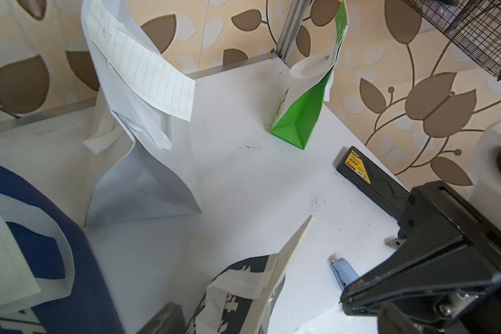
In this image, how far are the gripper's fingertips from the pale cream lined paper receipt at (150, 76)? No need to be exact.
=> Around 12 in, I'd say.
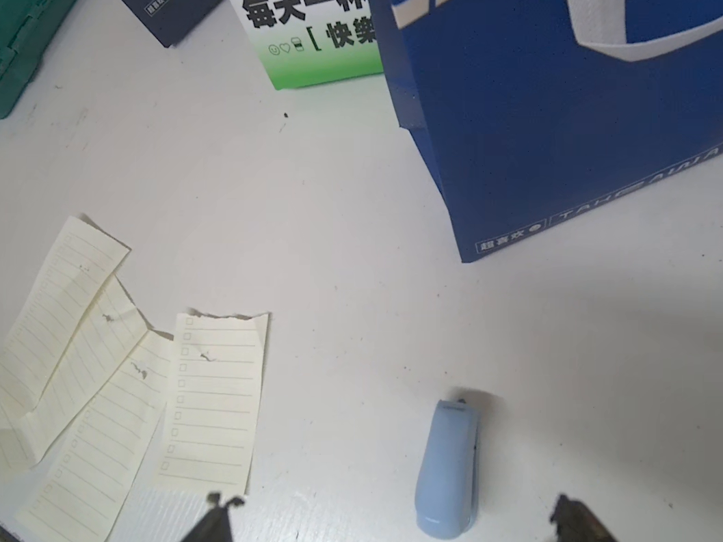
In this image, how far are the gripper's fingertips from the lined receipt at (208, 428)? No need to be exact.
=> Around 10 in, I'd say.
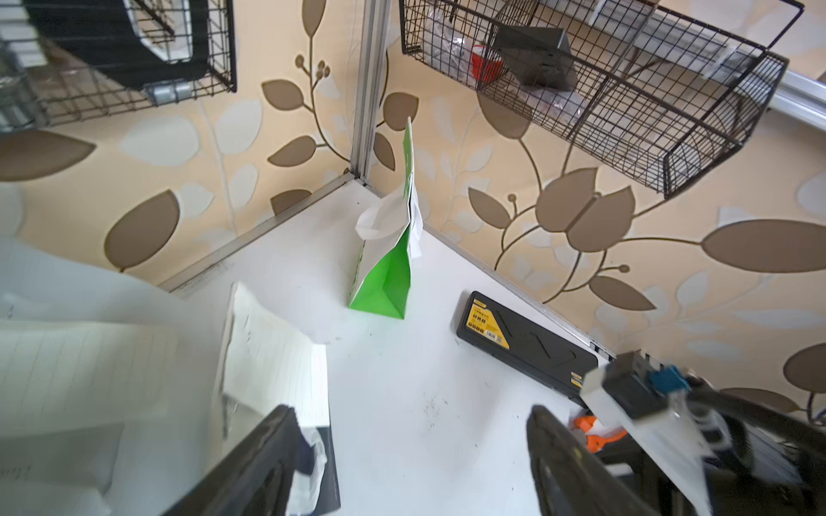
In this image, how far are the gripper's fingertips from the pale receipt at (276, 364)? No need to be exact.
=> Around 6 in, I'd say.
